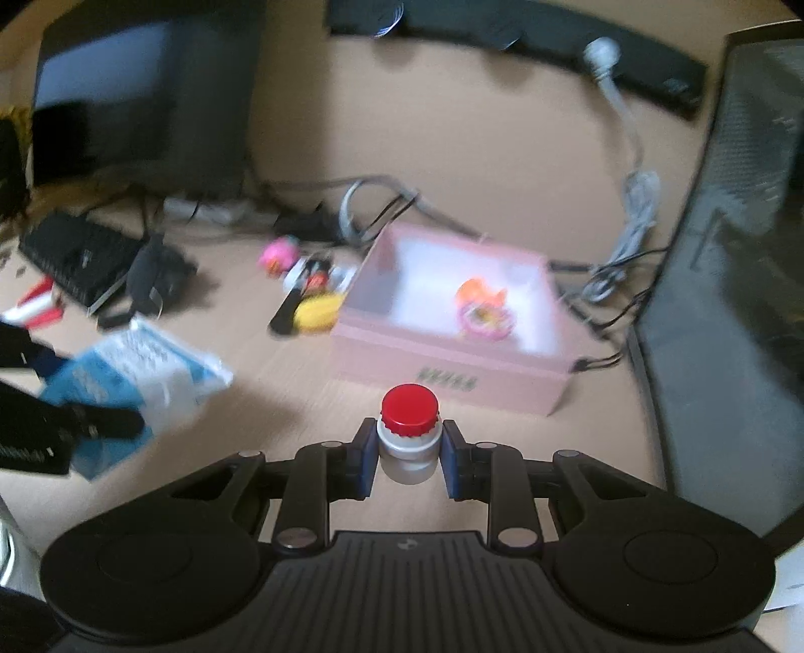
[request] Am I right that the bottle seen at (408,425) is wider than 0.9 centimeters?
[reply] Yes
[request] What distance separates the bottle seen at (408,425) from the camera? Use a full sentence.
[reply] The bottle seen at (408,425) appears at a camera distance of 11.0 centimeters.
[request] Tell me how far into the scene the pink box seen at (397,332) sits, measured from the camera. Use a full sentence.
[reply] From the lens, the pink box seen at (397,332) is about 29.3 centimeters away.
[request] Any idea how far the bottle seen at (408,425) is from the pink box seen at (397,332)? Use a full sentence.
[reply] The vector from the bottle seen at (408,425) to the pink box seen at (397,332) has a length of 18.5 centimeters.
